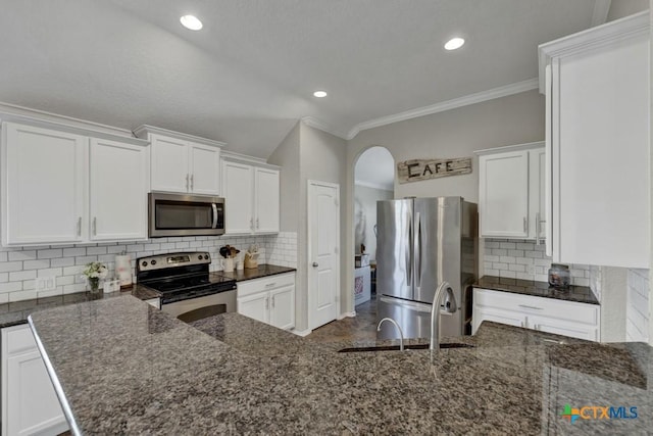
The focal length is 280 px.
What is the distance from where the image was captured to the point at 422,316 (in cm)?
285

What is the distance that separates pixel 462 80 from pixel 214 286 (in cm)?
341

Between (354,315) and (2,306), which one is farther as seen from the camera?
(354,315)

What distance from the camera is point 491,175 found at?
9.50 feet

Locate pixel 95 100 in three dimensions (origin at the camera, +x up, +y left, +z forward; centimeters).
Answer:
(105, 206, 250)

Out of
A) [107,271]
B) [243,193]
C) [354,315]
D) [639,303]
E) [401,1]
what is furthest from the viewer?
[354,315]

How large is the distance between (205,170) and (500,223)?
3.19 metres

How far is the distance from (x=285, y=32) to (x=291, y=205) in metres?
2.09

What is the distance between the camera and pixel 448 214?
2752 millimetres

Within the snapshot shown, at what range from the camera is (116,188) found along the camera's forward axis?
2.51 meters

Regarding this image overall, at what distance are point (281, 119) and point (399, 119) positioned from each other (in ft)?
5.43

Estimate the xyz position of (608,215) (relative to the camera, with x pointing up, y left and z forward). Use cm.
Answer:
(1, -113, 112)

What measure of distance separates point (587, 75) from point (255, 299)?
3.25 meters

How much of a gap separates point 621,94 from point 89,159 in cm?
340

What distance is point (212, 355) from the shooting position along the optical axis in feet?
2.54

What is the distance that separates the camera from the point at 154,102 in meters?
2.73

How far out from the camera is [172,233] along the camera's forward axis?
285 cm

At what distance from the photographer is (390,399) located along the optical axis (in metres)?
0.58

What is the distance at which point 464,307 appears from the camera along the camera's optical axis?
2797 millimetres

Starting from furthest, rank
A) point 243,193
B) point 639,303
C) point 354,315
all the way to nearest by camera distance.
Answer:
point 354,315
point 243,193
point 639,303

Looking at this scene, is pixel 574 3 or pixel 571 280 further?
pixel 571 280

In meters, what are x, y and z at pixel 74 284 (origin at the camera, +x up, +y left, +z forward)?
(-0.60, 2.26, 2.52)

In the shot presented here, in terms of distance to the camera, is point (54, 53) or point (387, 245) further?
point (387, 245)
